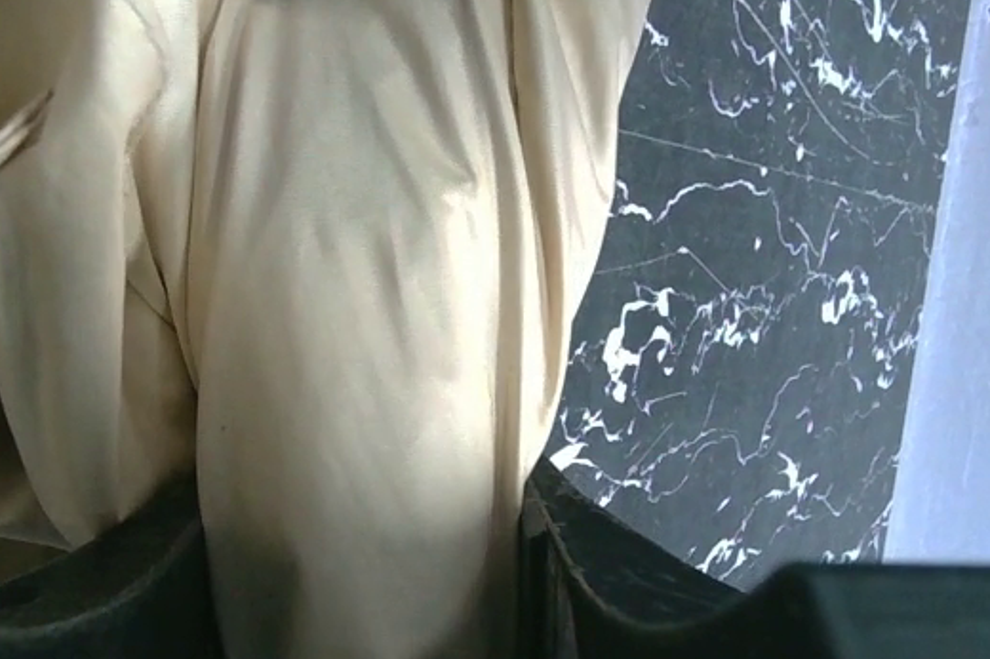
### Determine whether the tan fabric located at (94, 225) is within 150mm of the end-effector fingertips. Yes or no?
Yes

